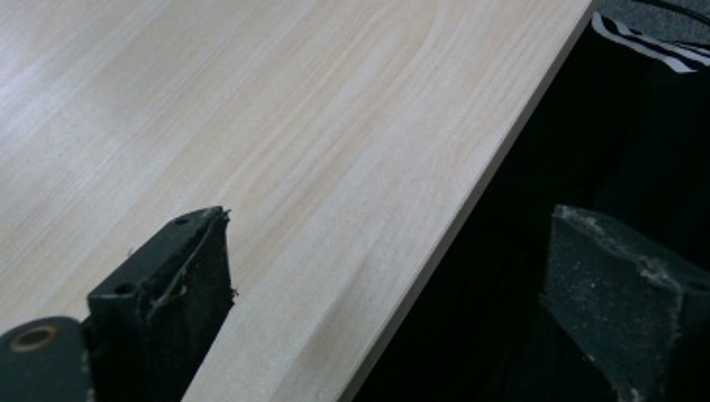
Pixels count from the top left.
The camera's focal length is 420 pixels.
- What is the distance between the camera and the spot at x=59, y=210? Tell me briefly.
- It's about 6.8in away.
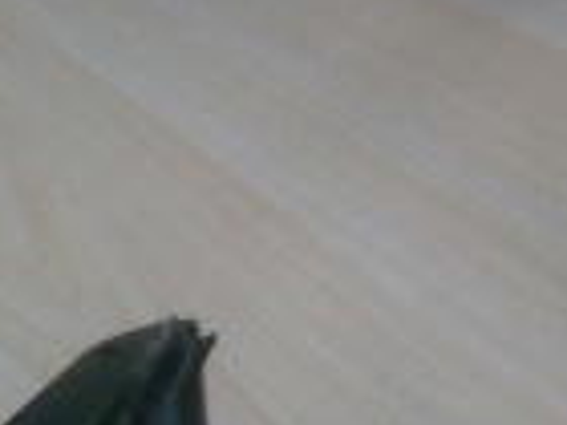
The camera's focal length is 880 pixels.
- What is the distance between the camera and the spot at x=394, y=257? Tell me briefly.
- It's about 7.4in away.
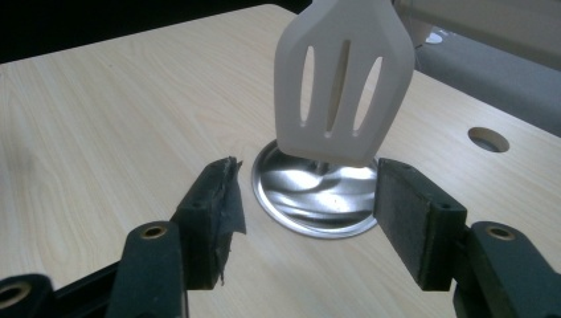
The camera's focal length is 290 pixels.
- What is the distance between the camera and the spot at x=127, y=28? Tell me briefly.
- It's about 22.8in away.
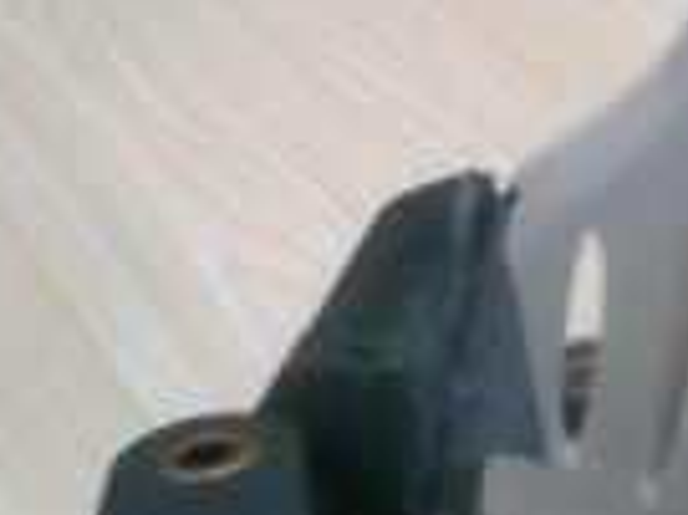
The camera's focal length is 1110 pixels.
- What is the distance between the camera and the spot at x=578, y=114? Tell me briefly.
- It's about 19.2in away.
